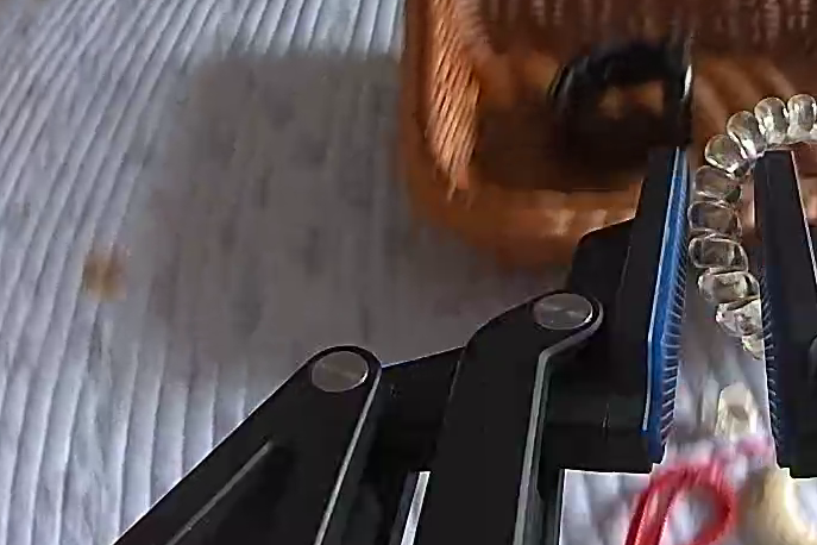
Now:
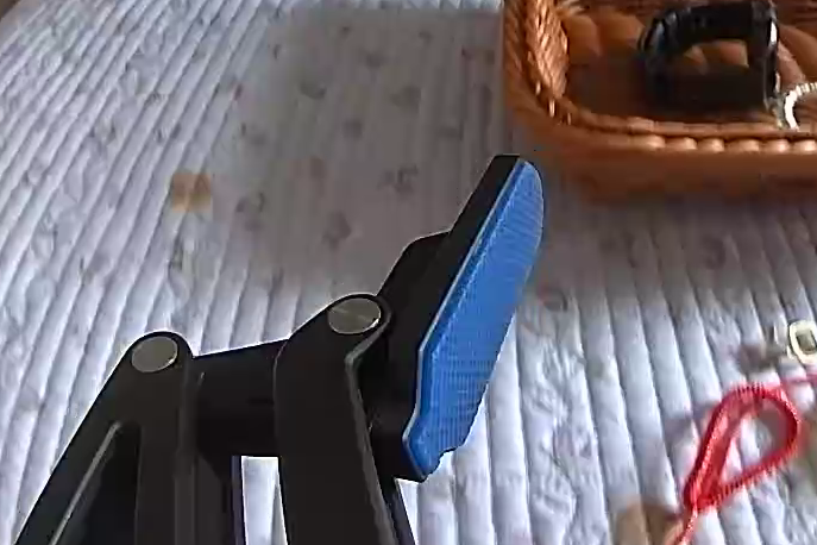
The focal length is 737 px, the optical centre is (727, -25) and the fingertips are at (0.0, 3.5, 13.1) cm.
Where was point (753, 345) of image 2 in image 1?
[682, 419]
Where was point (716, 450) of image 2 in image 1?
[647, 532]
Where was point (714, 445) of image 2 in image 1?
[646, 527]
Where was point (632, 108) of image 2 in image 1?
[541, 169]
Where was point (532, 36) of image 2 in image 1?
[430, 100]
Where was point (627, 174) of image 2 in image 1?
[536, 242]
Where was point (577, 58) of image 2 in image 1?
[489, 108]
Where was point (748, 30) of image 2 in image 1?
[664, 75]
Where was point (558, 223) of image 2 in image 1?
[468, 294]
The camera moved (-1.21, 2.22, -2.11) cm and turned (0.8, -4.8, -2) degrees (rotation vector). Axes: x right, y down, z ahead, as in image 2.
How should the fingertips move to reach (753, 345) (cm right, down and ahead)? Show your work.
Match in image 1: (682, 419)
Lens distortion: too large to triangulate
Depth by eye ~ 24.1 cm
Right of the camera ~ 0.9 cm
Down from the camera ~ 13.3 cm
Offset = (right, down, depth) - fingertips = (0.9, 13.3, 24.1) - (0.0, 3.5, 13.1) = (0.9, 9.8, 11.0) cm
Between the fingers? no
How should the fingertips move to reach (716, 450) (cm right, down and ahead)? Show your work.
Match in image 1: (647, 532)
Lens distortion: too large to triangulate
Depth by eye ~ 19.8 cm
Right of the camera ~ -0.4 cm
Down from the camera ~ 15.0 cm
Offset = (right, down, depth) - fingertips = (-0.4, 15.0, 19.8) - (0.0, 3.5, 13.1) = (-0.4, 11.5, 6.7) cm
Between the fingers? no
